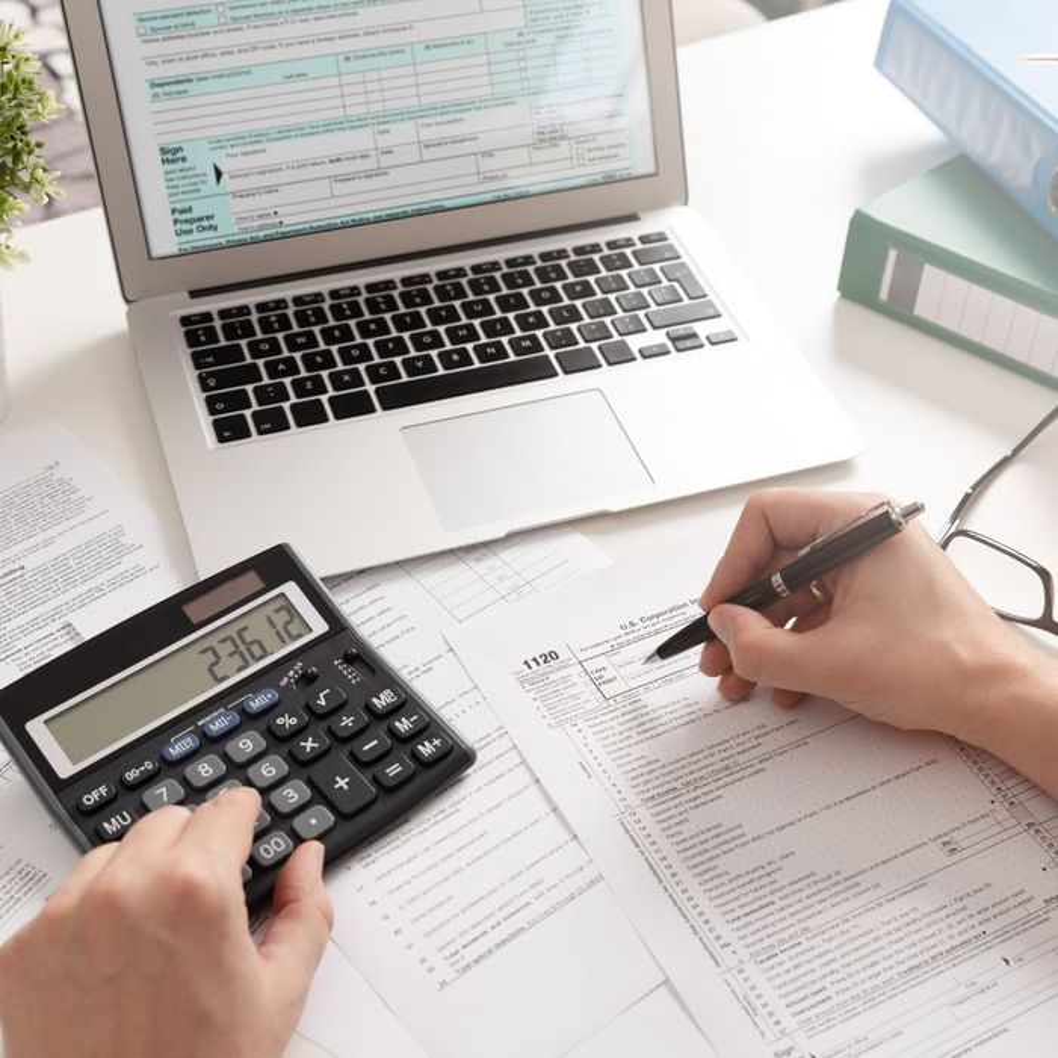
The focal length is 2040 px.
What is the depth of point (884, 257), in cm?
102.8
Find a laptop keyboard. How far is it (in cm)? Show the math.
Position in the image: (448, 336)
Endpoints: (198, 377), (702, 290)
Apparent size = √((702 - 198)² + (377 - 290)²) = 511 px
Real size ≈ 25.1 cm
Depth = focal length · real size / apparent size = 2040 · 25.1 / 511 = 100.2 cm
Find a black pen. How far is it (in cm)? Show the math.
Position in the image: (801, 569)
Endpoints: (647, 659), (919, 505)
Apparent size = √((919 - 647)² + (659 - 505)²) = 313 px
Real size ≈ 12.6 cm
Depth = focal length · real size / apparent size = 2040 · 12.6 / 313 = 82.1 cm
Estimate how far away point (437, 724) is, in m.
0.81
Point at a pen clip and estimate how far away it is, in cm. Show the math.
Position in the image: (848, 526)
Endpoints: (797, 555), (892, 504)
Apparent size = √((892 - 797)² + (555 - 504)²) = 108 px
Real size ≈ 4.4 cm
Depth = focal length · real size / apparent size = 2040 · 4.4 / 108 = 83.1 cm
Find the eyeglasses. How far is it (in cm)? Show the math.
Position in the image: (1001, 561)
Endpoints: (986, 470), (1016, 621)
Apparent size = √((1016 - 986)² + (621 - 470)²) = 154 px
Real size ≈ 6.8 cm
Depth = focal length · real size / apparent size = 2040 · 6.8 / 154 = 90.1 cm
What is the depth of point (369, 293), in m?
1.02
